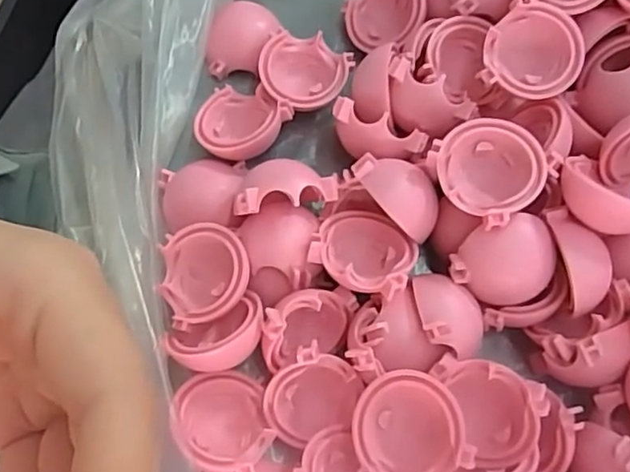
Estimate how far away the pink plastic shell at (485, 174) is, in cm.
17.6
